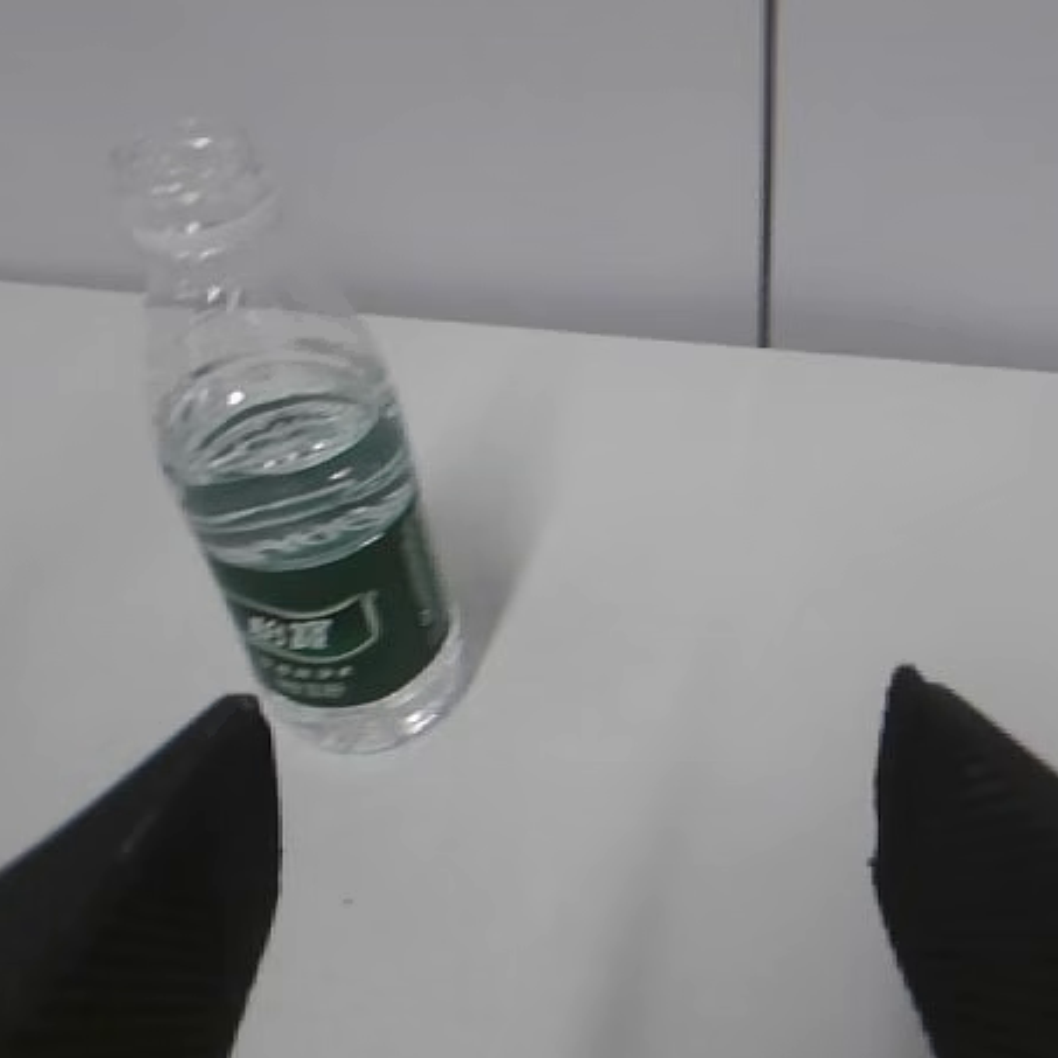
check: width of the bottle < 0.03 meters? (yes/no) No
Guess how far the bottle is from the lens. 0.27 meters
